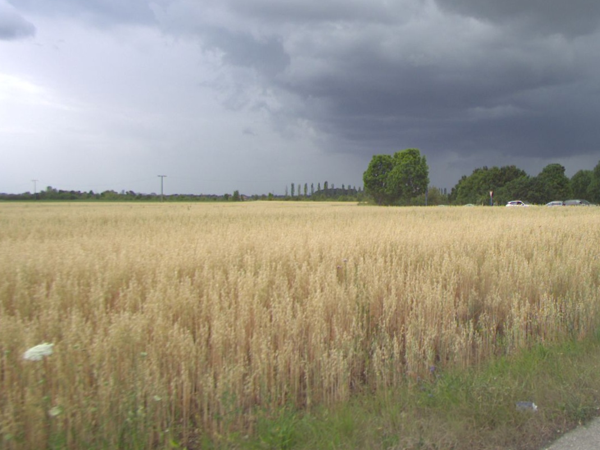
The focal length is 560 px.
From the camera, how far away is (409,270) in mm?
6125

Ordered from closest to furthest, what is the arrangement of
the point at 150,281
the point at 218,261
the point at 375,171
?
the point at 150,281 < the point at 218,261 < the point at 375,171

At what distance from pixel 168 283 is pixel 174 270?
0.41ft

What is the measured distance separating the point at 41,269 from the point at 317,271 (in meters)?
2.38

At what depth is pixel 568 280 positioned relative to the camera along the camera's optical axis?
23.1 feet

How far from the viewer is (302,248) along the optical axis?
251 inches

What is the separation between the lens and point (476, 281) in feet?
21.4

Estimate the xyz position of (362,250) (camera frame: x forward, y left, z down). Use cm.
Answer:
(650, -74, 29)

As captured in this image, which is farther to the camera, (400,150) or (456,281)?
(400,150)

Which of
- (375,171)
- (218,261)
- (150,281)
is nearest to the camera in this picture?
(150,281)

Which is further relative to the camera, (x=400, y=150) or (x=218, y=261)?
(x=400, y=150)

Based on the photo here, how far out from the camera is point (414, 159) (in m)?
70.8

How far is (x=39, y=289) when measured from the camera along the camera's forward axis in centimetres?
473

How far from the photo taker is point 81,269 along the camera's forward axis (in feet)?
15.7

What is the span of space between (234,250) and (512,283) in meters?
3.34

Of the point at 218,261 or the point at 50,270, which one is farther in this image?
the point at 218,261

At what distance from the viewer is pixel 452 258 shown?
6.52 m

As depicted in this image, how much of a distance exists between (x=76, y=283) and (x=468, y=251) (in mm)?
4522

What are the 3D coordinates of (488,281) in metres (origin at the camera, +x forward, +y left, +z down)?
(6.48, -2.26, 0.66)

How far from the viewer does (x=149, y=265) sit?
17.0ft

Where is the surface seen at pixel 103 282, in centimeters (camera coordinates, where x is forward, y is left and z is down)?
(460, 152, 43)

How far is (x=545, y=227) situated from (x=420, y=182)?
64584 mm

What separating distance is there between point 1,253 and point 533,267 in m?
5.73
